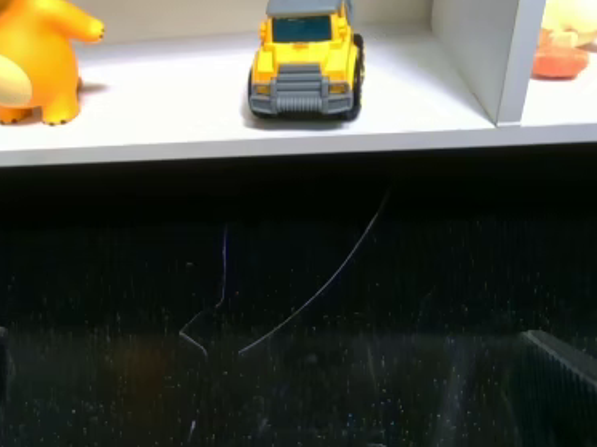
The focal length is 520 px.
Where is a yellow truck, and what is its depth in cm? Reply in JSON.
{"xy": [306, 45], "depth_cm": 29.3}
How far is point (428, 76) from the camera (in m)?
0.348
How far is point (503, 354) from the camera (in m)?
0.273
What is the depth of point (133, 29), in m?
0.469
